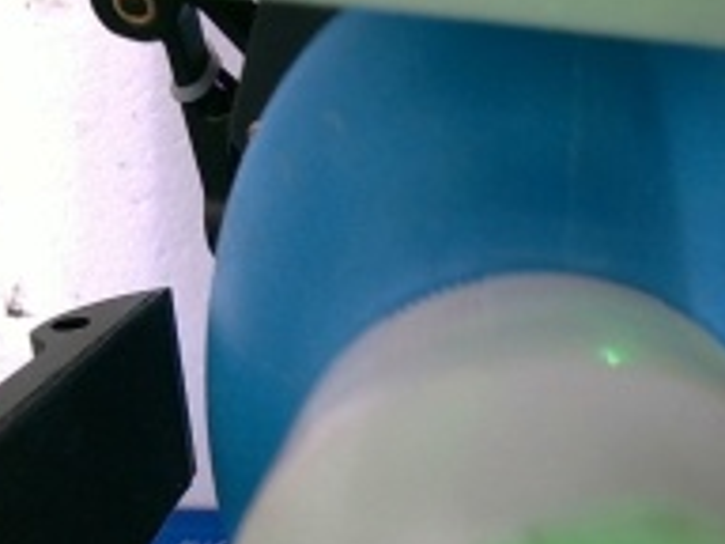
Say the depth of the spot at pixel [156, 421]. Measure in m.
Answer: About 0.120 metres.
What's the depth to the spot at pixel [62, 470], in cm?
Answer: It's about 9.8 centimetres away.
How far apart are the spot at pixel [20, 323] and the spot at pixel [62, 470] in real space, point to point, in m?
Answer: approx 0.262 metres
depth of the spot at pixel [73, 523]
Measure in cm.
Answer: The depth is 10.0 centimetres.
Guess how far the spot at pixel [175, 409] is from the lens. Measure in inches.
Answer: Close to 4.9 inches.
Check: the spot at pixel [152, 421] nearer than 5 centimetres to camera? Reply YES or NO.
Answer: NO
